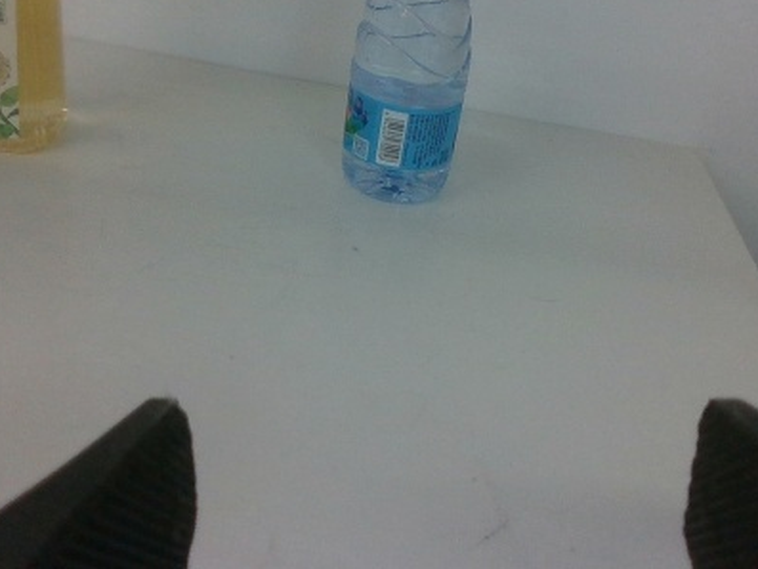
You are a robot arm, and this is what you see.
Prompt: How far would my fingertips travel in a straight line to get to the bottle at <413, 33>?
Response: 0.353 m

